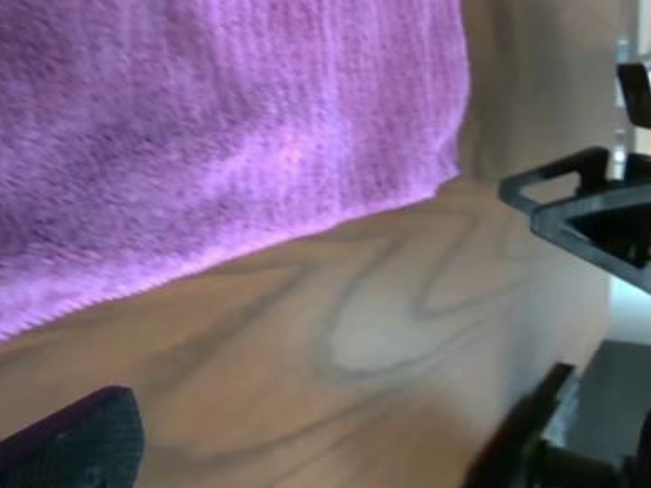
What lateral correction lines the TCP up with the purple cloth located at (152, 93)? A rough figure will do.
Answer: 0.07 meters left
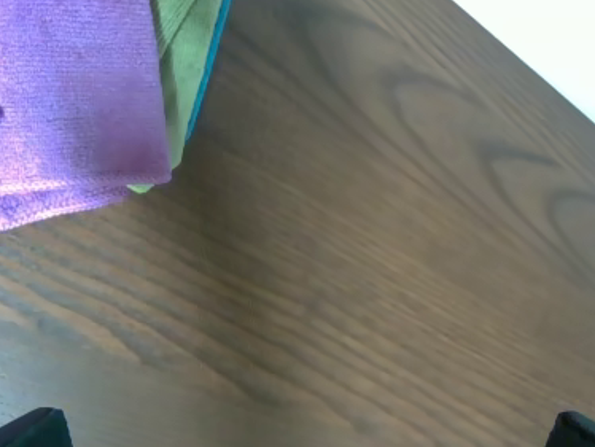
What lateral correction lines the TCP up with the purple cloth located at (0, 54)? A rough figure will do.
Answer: 0.12 meters left
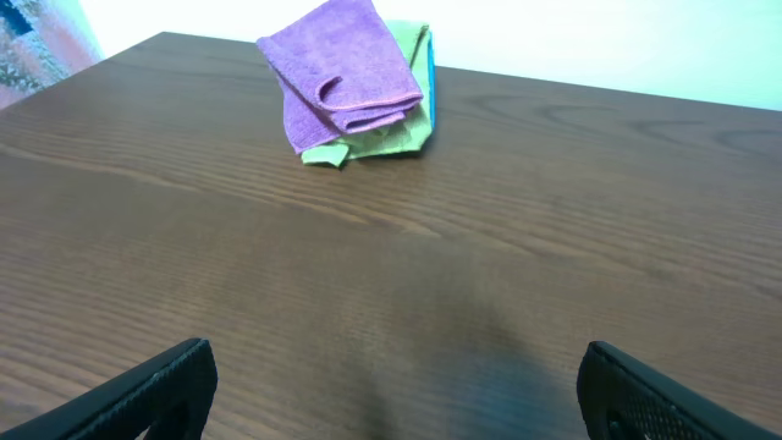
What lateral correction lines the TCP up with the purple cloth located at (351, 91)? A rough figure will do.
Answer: 0.04 meters left
